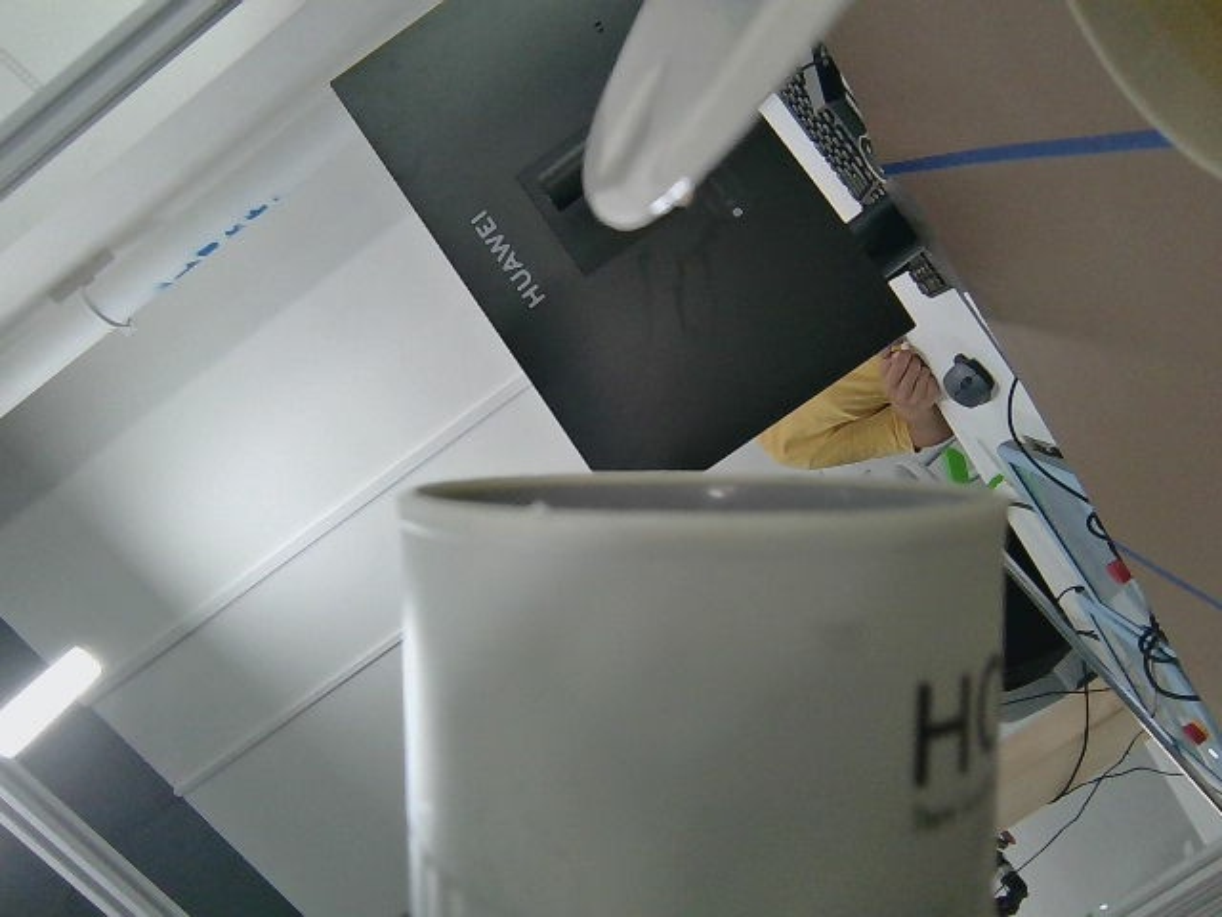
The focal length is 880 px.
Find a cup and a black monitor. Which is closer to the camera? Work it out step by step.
Cup: pixel (701, 696), depth ≈ 10.2 cm
Black monitor: pixel (676, 335), depth ≈ 80.1 cm
Comparison: 10.2 < 80.1
Closer to the camera: cup
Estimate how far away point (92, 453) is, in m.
2.630
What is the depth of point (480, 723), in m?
0.113
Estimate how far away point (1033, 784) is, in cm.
160.6
